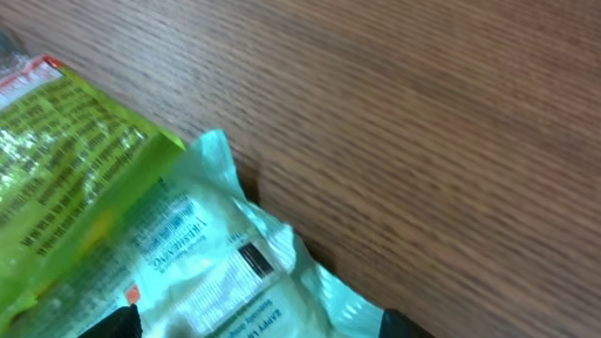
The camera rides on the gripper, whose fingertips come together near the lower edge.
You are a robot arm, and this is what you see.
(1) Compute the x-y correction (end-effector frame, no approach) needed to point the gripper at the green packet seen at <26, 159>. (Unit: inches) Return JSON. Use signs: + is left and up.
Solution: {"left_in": 2.7, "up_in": 1.3}
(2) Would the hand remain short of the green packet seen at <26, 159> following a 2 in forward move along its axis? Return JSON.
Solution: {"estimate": false}
